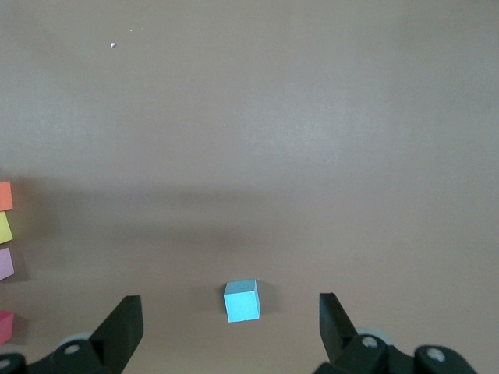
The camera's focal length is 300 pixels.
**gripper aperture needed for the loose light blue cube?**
2.6 inches

